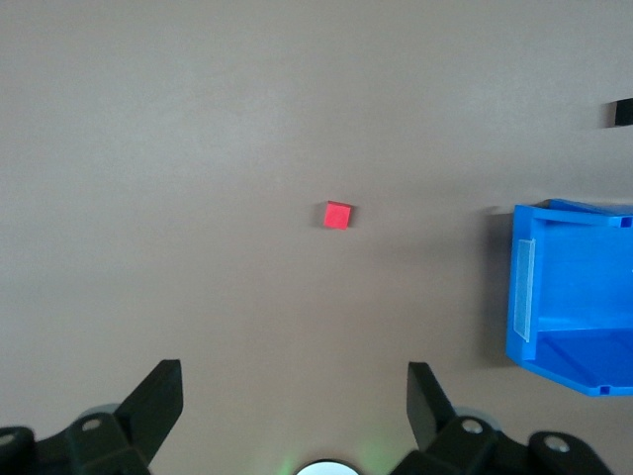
the red cube L/R of the jaws	Right
the red cube approach depth from fingertips	423 millimetres
